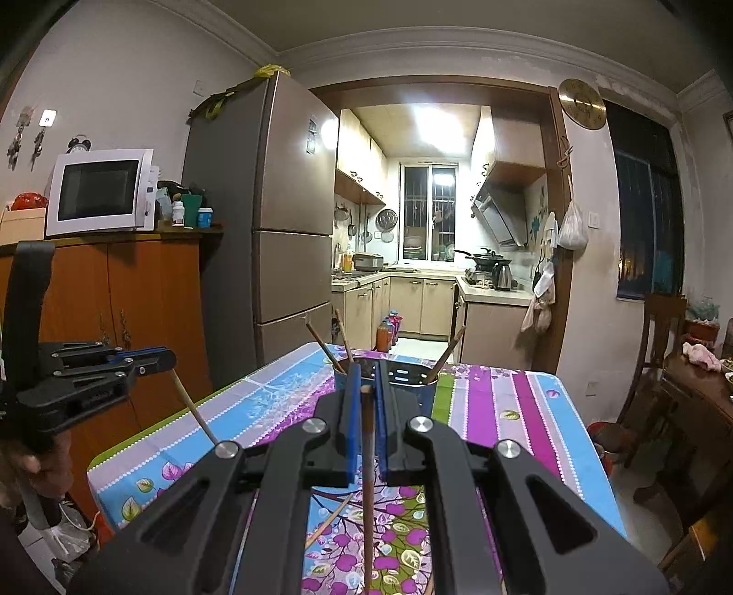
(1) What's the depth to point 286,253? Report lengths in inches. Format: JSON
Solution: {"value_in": 43.4}
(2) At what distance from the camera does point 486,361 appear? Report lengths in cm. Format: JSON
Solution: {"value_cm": 173.4}
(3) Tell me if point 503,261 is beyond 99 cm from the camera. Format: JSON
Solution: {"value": true}
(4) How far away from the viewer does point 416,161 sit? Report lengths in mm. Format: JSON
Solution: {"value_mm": 3422}
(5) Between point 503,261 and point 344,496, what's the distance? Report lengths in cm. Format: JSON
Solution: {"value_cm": 213.5}
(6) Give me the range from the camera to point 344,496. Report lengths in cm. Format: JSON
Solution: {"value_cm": 31.1}
